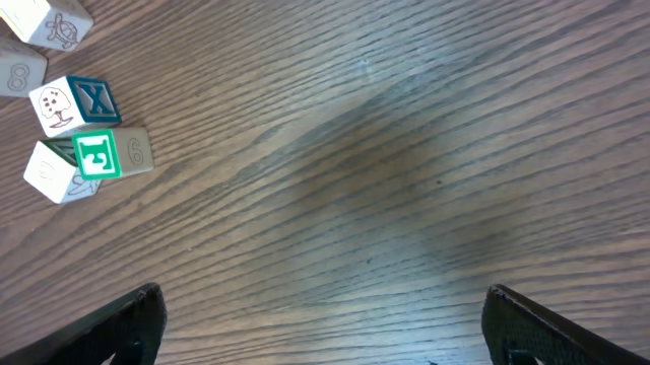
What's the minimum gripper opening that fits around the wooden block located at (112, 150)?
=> about 2.9 cm
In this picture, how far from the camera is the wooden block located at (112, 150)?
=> about 19.6 cm
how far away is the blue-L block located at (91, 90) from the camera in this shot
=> about 20.7 cm
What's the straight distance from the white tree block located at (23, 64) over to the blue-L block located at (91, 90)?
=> about 5.2 cm
